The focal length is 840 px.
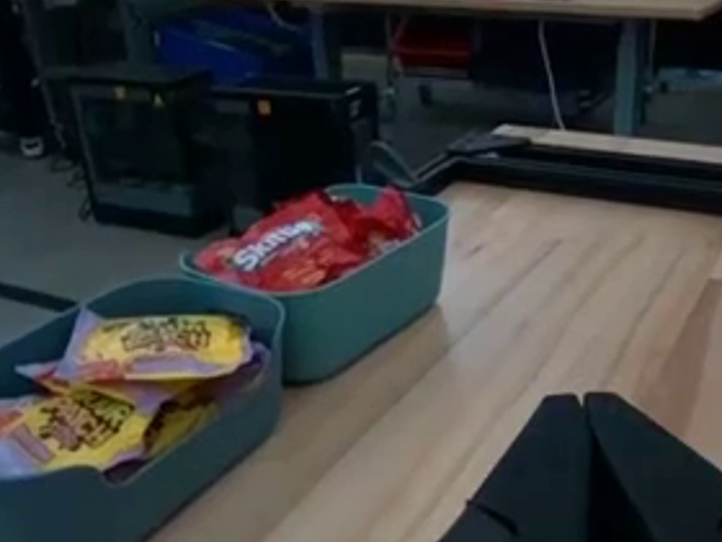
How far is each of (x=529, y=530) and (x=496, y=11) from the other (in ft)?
8.083

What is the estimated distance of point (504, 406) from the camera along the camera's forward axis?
42.1 centimetres

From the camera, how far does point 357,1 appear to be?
263.5 centimetres

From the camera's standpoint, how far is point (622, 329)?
48.0 centimetres

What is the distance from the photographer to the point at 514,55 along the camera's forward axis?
2971 mm

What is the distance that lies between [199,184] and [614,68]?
1.473 metres

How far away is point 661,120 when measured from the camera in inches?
131.06

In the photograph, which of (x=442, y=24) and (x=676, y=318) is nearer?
(x=676, y=318)

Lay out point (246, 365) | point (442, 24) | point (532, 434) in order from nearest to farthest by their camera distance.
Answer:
point (532, 434), point (246, 365), point (442, 24)

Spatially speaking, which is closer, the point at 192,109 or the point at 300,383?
the point at 300,383

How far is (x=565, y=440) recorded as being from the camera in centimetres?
8.6

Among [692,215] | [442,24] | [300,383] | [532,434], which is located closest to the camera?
[532,434]

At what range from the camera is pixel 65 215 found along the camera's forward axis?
3.269 meters

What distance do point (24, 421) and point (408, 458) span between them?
163mm

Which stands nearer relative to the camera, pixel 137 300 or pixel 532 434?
pixel 532 434

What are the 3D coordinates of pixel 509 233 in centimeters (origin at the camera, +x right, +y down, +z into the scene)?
(11.4, -2.8, 62.9)

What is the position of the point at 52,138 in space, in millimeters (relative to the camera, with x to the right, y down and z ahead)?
(-1352, -591, 3994)

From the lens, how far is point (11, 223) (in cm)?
324.9

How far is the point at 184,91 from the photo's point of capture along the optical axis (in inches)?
112.53

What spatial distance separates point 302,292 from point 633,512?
36.1cm

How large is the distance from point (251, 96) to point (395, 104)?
1.227m

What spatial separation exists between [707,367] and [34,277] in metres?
2.604

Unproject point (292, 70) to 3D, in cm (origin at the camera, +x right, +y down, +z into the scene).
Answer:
(-25.8, -79.5, 342.9)
